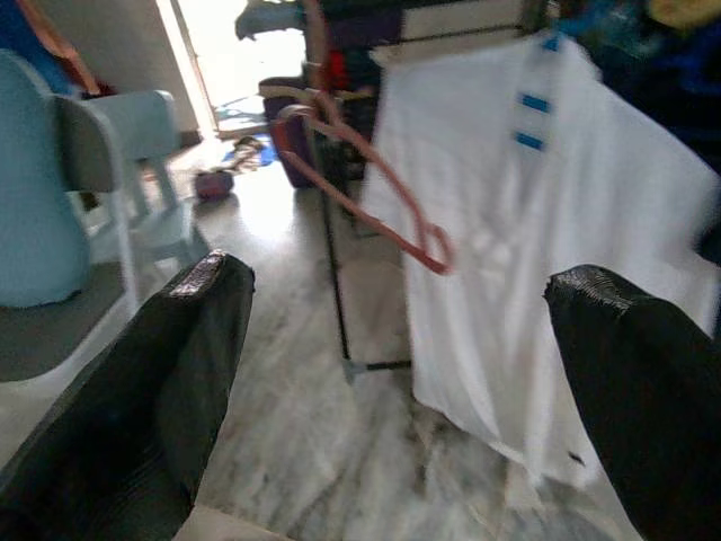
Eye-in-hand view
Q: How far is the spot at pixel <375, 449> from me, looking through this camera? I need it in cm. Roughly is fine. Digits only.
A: 96
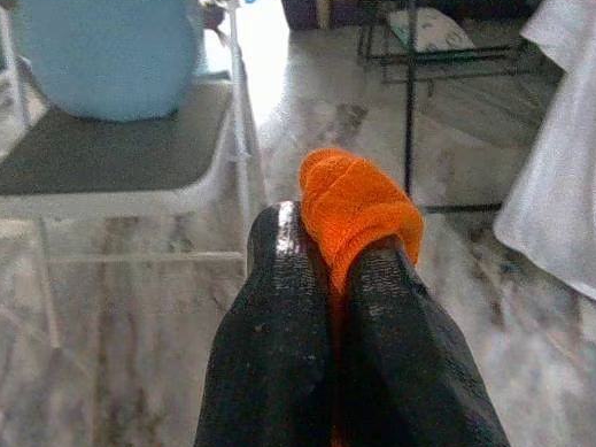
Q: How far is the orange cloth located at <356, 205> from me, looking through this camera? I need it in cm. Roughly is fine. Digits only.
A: 8
